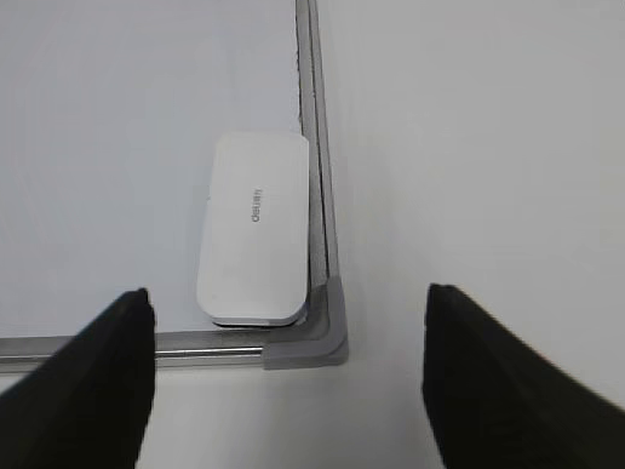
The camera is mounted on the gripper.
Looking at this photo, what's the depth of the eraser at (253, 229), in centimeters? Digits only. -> 35.4
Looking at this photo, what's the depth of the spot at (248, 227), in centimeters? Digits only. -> 35.5
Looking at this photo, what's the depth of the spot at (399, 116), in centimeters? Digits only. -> 44.1
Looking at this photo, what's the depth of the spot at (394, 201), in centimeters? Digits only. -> 40.1
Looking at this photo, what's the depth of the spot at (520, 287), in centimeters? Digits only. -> 36.7
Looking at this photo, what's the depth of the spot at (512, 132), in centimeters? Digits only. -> 43.3
